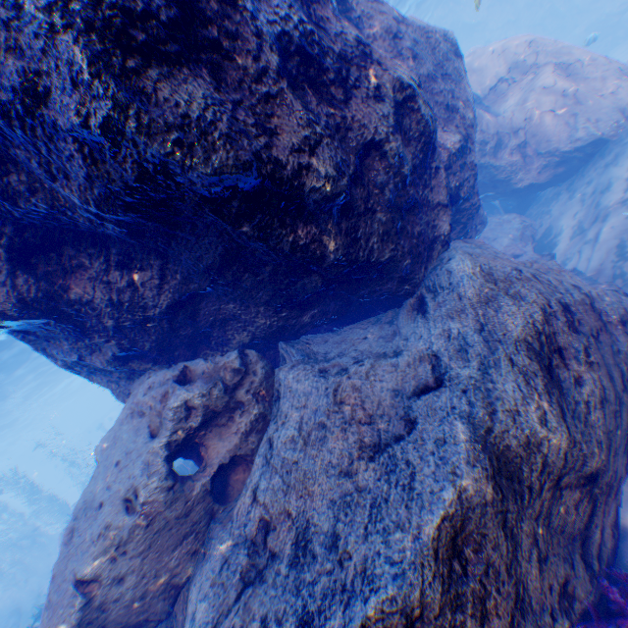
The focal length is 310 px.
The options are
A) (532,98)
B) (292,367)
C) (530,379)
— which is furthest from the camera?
(532,98)

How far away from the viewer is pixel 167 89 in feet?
7.01

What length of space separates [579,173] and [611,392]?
9.01 metres

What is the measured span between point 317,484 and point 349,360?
1802 mm

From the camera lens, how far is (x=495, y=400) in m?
3.05

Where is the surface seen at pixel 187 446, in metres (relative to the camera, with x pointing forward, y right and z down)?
(4.71, -1.89, 1.99)

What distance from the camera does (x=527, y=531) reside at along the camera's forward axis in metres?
2.77

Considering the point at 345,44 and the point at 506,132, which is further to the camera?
the point at 506,132

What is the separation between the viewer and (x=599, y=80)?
948cm

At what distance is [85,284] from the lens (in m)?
3.78

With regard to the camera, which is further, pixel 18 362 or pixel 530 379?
pixel 18 362

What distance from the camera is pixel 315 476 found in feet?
11.3

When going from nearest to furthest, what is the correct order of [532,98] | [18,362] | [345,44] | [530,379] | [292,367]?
1. [530,379]
2. [345,44]
3. [292,367]
4. [532,98]
5. [18,362]

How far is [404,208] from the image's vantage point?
4.22 m

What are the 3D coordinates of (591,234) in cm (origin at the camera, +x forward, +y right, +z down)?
(782, 690, -199)

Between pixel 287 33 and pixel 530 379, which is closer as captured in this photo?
pixel 287 33

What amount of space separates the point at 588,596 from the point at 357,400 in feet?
10.3

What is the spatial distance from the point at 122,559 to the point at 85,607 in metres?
0.59

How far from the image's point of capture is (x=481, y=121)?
9.47m

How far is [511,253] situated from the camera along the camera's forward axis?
384 inches

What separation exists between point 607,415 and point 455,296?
2.06m

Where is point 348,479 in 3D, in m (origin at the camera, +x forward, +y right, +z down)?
(3.23, 0.36, 1.70)

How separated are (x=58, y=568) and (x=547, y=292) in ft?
24.0
